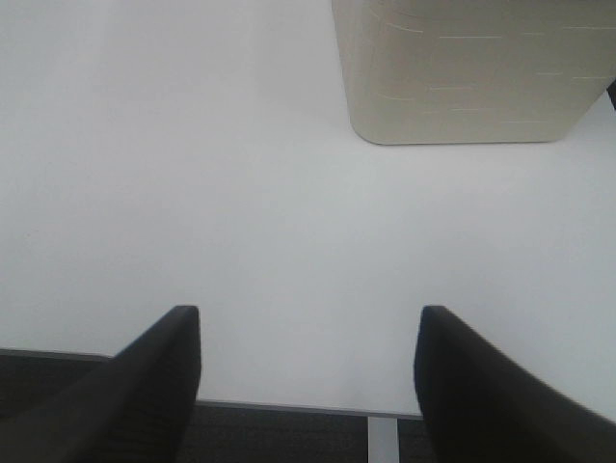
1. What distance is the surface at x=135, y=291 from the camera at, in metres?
About 0.370 m
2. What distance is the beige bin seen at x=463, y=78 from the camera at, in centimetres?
About 37.7 cm
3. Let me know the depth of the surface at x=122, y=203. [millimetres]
About 416 mm
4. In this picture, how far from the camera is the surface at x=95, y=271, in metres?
About 0.379 m
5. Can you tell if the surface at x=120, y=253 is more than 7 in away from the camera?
Yes
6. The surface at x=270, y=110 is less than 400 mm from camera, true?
No
